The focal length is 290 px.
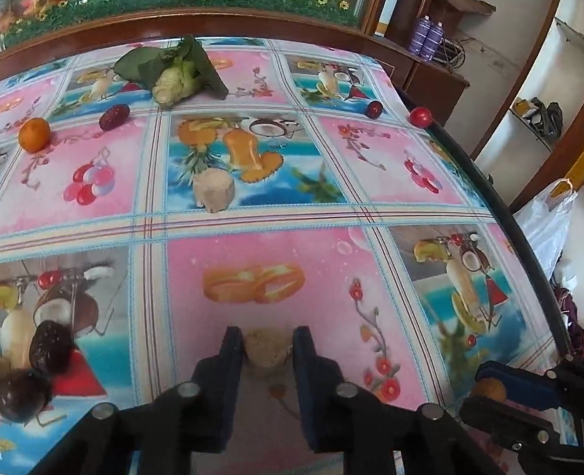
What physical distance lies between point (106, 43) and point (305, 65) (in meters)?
0.924

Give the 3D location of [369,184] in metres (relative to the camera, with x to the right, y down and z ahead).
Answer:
(0.063, -0.043, 0.223)

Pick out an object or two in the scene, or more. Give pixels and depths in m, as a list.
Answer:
- table [317, 257]: 0.164 m
- beige chunk [267, 351]: 0.118 m

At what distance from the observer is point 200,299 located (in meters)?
0.131

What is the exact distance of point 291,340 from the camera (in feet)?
0.412

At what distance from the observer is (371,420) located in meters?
0.063

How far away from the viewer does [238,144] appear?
0.215 meters

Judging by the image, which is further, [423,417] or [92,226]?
[92,226]

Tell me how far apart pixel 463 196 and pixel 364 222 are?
0.154 metres

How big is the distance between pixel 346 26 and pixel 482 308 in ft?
4.156

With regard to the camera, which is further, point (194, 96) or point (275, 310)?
point (194, 96)

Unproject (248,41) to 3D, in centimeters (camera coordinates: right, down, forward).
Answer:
(-5.4, -28.4, 33.8)

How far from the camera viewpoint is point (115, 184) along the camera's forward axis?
0.163 meters

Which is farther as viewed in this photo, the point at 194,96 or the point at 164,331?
the point at 194,96

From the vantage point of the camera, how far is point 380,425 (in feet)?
0.199

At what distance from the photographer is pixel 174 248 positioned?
14.4 centimetres

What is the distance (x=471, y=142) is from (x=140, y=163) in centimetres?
154.1

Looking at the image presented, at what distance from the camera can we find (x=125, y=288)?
0.123 meters
